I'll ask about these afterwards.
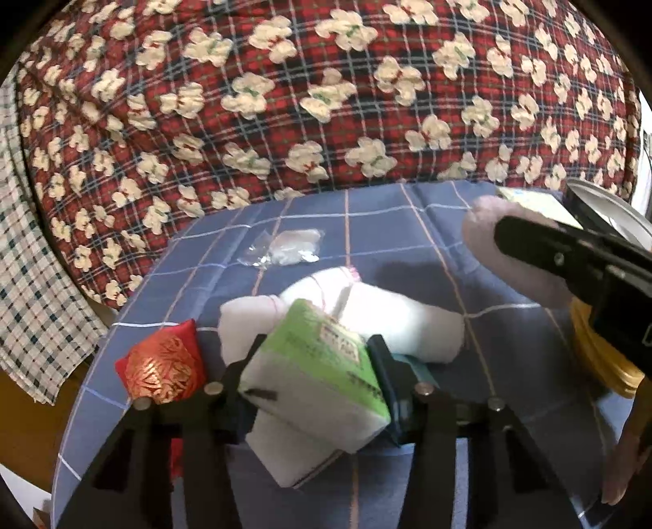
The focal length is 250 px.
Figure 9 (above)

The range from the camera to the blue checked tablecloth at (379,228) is 28.0 cm.
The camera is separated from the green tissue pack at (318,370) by 7.3 cm.
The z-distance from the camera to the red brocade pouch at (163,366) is 13.3 cm.
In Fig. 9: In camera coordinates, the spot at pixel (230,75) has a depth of 24.1 cm.
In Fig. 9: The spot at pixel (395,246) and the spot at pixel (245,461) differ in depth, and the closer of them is the spot at pixel (245,461).
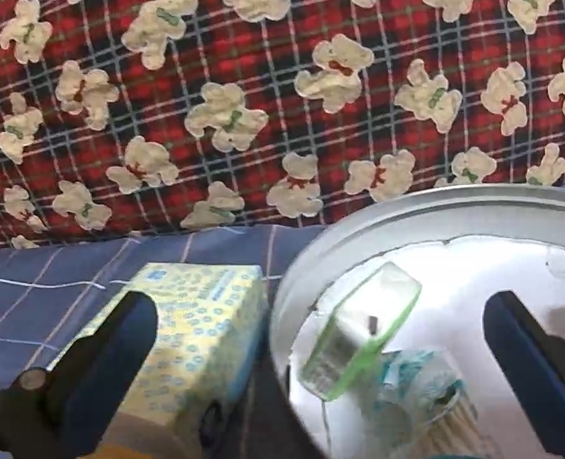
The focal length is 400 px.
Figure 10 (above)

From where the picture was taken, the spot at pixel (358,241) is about 28.2 cm away.
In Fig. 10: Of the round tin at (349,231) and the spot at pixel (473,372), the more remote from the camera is the round tin at (349,231).
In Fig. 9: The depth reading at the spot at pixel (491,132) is 28.4 cm.
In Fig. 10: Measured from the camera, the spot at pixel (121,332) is 9.2 cm away.
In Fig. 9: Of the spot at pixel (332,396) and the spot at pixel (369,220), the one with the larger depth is the spot at pixel (369,220).
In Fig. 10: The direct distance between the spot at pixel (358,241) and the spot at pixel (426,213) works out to 6.5 cm.
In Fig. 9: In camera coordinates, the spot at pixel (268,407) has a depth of 7.3 cm.
